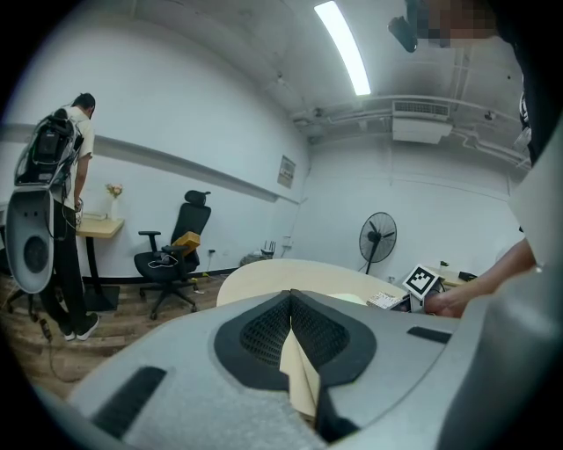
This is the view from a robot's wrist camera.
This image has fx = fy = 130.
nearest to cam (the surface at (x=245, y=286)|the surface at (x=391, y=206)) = the surface at (x=245, y=286)
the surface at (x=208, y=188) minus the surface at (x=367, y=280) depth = 0.81 m
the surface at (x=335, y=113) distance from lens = 1.93 m
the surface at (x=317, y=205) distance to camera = 2.70 m
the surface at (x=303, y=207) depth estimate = 2.89 m
